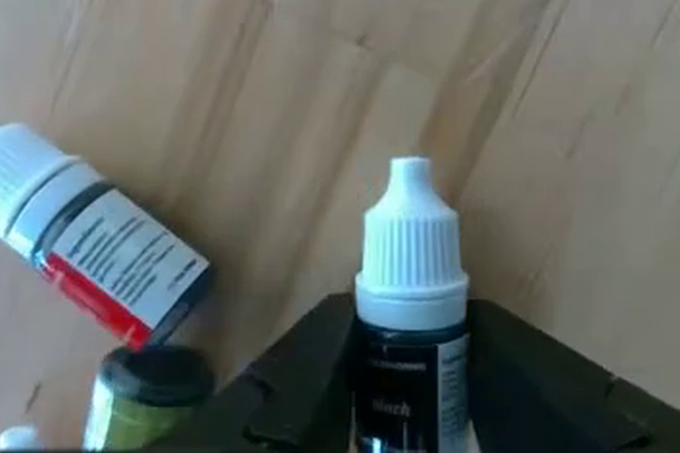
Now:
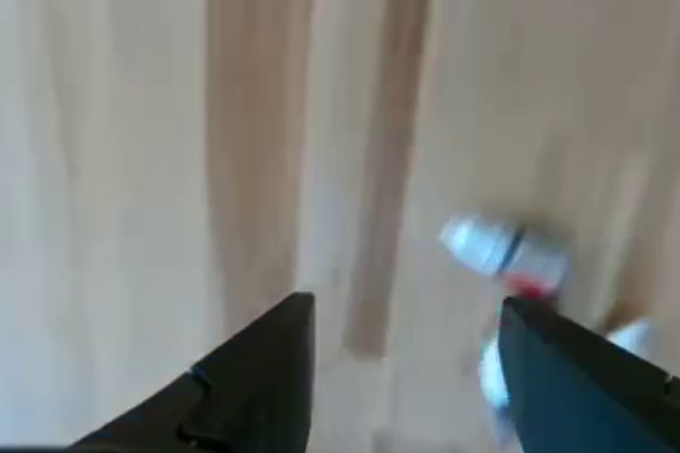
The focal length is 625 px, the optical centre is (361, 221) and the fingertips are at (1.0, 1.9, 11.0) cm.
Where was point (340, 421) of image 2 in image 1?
out of view
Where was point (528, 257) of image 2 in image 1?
[110, 241]
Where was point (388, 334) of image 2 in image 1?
out of view
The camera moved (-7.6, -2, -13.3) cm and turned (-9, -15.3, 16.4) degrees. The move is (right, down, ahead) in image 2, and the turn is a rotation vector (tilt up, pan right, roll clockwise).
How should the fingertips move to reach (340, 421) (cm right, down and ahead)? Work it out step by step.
Match in image 1: out of view, so can't triangulate
Depth by eye ≈ 29.8 cm
Right of the camera = (x - centre x) × depth / focal length = (340 - 361) × 29.8 / 625 = -1.0 cm
Down from the camera = (y - centre y) × depth / focal length = (421 - 221) × 29.8 / 625 = 9.5 cm
From the fingertips = (right, down, depth) - fingertips = (-1.0, 9.5, 29.8) - (1.0, 1.9, 11.0) = (-2.0, 7.6, 18.8) cm
Between the fingers? no
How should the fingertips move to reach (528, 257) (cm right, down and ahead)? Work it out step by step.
Match in image 1: (110, 241)
Lens distortion: small
Corrected for the turn = (110, 241) rotated by (9, 15.3, -16.4) degrees = (288, 188)
Parallax in x = 288 - 528 = -240 px
Pixels from centre = 288 - 361 = -73 px
Depth = (focal length × move right - pixels from centre × move ahead) / parallax = (625 × (-7.6) - (-73) × (-13.3)) / (-240) = (-4750 - 970.9) / (-240) = -5720.9 / (-240) = 23.8 cm
Right of the camera = (x - centre x) × depth / focal length = (528 - 361) × 23.8 / 625 = 6.4 cm
Down from the camera = (y - centre y) × depth / focal length = (257 - 221) × 23.8 / 625 = 1.4 cm
From the fingertips = (right, down, depth) - fingertips = (6.4, 1.4, 23.8) - (1.0, 1.9, 11.0) = (5.4, -0.5, 12.8) cm
Between the fingers? no
